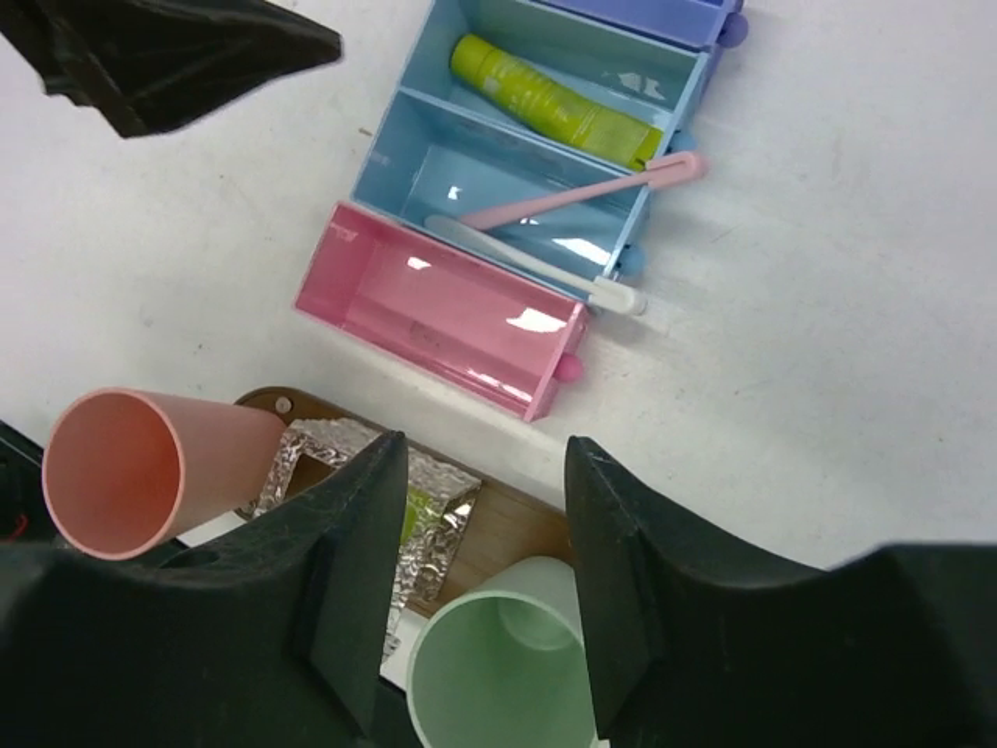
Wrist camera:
In camera coordinates, the mint-green cup near (496,666) has a depth of 34.1cm.
